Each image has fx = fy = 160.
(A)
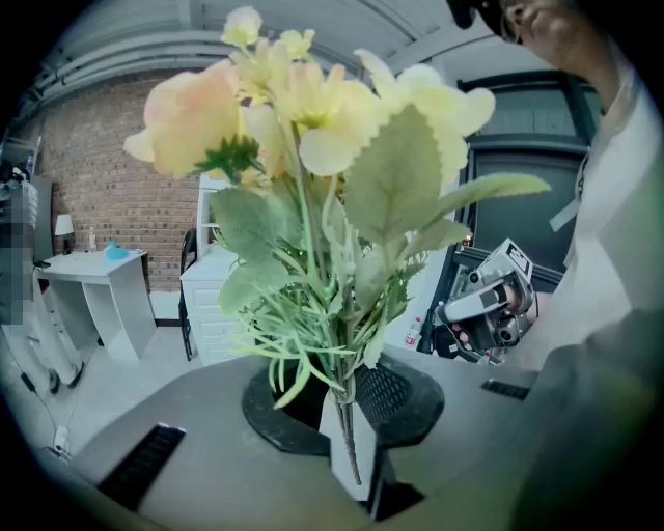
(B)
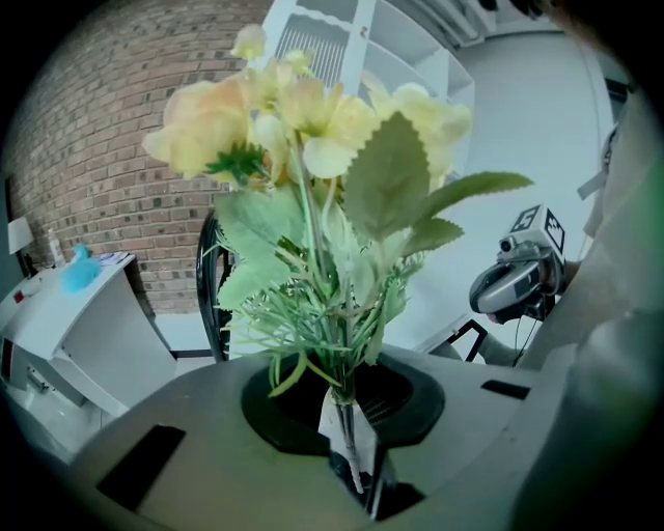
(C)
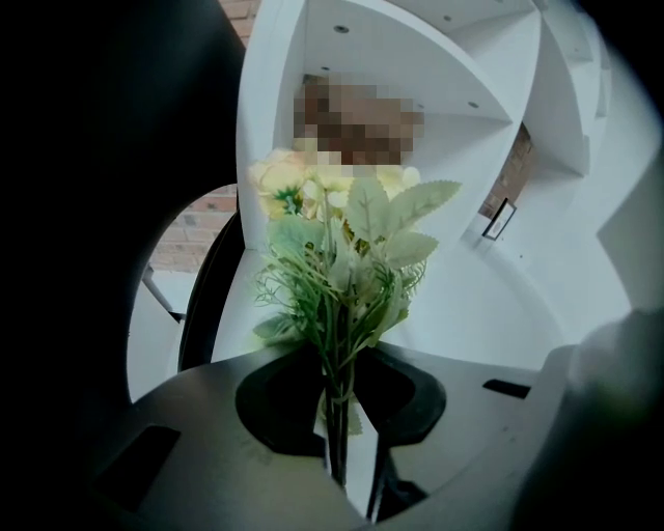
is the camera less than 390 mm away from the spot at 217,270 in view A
no
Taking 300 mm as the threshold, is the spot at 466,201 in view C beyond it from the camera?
no
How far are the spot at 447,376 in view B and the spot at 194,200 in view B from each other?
Roughly 806 mm in a straight line.
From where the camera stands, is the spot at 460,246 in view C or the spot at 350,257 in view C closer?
Going with the spot at 350,257 in view C.
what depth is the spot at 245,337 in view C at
Maybe 98 mm.
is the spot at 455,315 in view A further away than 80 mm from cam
yes
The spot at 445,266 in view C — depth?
Somewhere near 230 mm.
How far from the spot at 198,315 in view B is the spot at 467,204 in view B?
About 1544 mm.
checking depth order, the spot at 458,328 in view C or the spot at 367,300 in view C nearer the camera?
The spot at 367,300 in view C, by the look of it.
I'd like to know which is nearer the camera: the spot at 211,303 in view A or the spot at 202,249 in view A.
I'd say the spot at 211,303 in view A.
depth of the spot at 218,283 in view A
Depth: 732 mm.
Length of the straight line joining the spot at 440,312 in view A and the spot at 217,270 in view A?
That's roughly 1059 mm.
